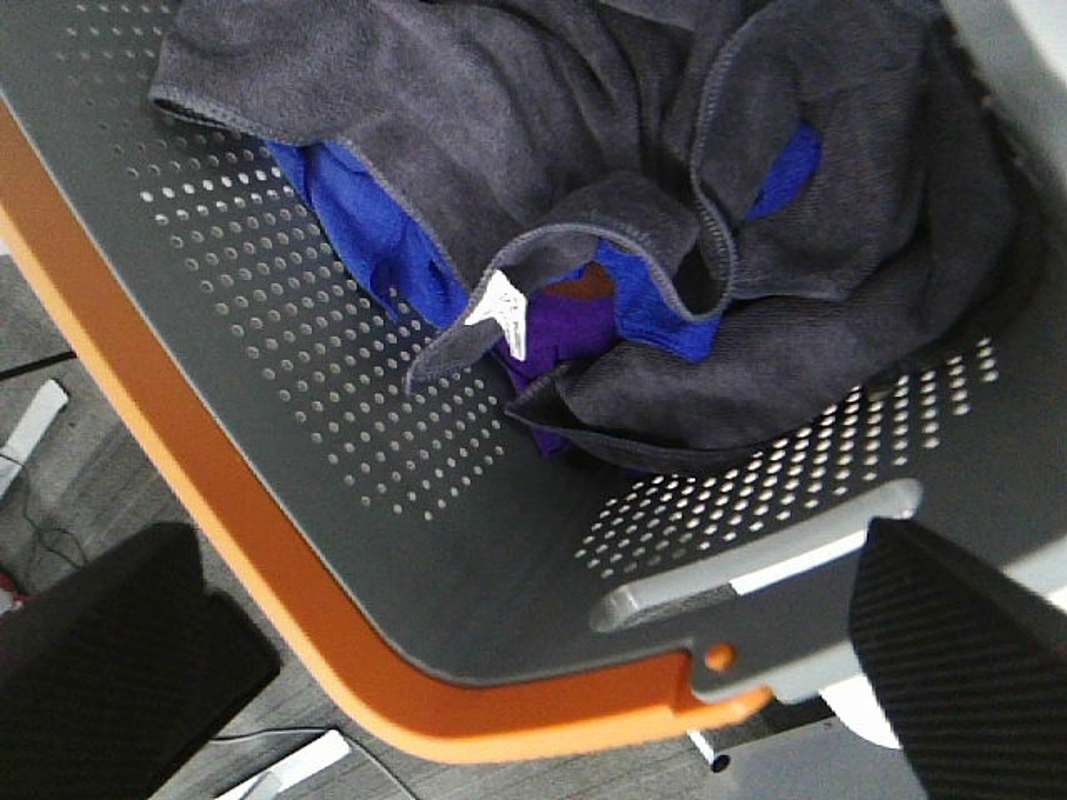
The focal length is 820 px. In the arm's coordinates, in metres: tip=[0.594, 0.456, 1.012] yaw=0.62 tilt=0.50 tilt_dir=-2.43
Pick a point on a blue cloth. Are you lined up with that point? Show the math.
Blue cloth: at (375, 217)
Going straight down, the gripper lands at: (809, 248)
Gap right in the image ≈ -0.191 m
Gap up in the image ≈ -0.012 m (as if seen from straight overhead; perspective puts the point's pixel above the landing spot)
Image right, in the arm's axes = (cos(yaw), sin(yaw)) = (cos(0.62), sin(0.62)) = (0.814, 0.581)
Image up, in the arm's axes = (-sin(yaw), cos(yaw)) = (-0.581, 0.814)
Move = gap right × image right + gap up × image up = -0.191 × (0.814, 0.581) + (-0.012) × (-0.581, 0.814) = (-0.149, -0.121) m
New position = tip + move = (0.594, 0.456) + (-0.149, -0.121) = (0.445, 0.335) m
Length of the move = √((-0.149)² + (-0.121)²) = 0.192 m
Lined up (within 0.02 m)? 0.192 ≥ 0.02, so no
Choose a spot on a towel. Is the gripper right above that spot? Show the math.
Towel: at (551, 117)
Going straight down, the gripper lands at: (809, 248)
Gap right in the image ≈ -0.100 m
Gap up in the image ≈ 0.039 m
Image right, in the arm's axes = (cos(yaw), sin(yaw)) = (cos(0.62), sin(0.62)) = (0.814, 0.581)
Image up, in the arm's axes = (-sin(yaw), cos(yaw)) = (-0.581, 0.814)
Move = gap right × image right + gap up × image up = -0.100 × (0.814, 0.581) + 0.039 × (-0.581, 0.814) = (-0.104, -0.026) m
New position = tip + move = (0.594, 0.456) + (-0.104, -0.026) = (0.490, 0.430) m
Length of the move = √((-0.104)² + (-0.026)²) = 0.107 m
Lined up (within 0.02 m)? 0.107 ≥ 0.02, so no
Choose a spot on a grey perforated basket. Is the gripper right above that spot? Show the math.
Grey perforated basket: at (300, 434)
Going straight down, the gripper lands at: (809, 248)
Gap right in the image ≈ -0.161 m
Gap up in the image ≈ -0.076 m
Image right, in the arm's axes = (cos(yaw), sin(yaw)) = (cos(0.62), sin(0.62)) = (0.814, 0.581)
Image up, in the arm's axes = (-sin(yaw), cos(yaw)) = (-0.581, 0.814)
Move = gap right × image right + gap up × image up = -0.161 × (0.814, 0.581) + (-0.076) × (-0.581, 0.814) = (-0.087, -0.155) m
New position = tip + move = (0.594, 0.456) + (-0.087, -0.155) = (0.507, 0.301) m
Length of the move = √((-0.087)² + (-0.155)²) = 0.178 m
Lined up (within 0.02 m)? 0.178 ≥ 0.02, so no
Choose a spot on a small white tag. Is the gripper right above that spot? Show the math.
Small white tag: at (495, 310)
Going straight down, the gripper lands at: (809, 248)
Gap right in the image ≈ -0.090 m
Gap up in the image ≈ -0.019 m
Image right, in the arm's axes = (cos(yaw), sin(yaw)) = (cos(0.62), sin(0.62)) = (0.814, 0.581)
Image up, in the arm's axes = (-sin(yaw), cos(yaw)) = (-0.581, 0.814)
Move = gap right × image right + gap up × image up = -0.090 × (0.814, 0.581) + (-0.019) × (-0.581, 0.814) = (-0.062, -0.068) m
New position = tip + move = (0.594, 0.456) + (-0.062, -0.068) = (0.532, 0.388) m
Length of the move = √((-0.062)² + (-0.068)²) = 0.092 m
Lined up (within 0.02 m)? 0.092 ≥ 0.02, so no
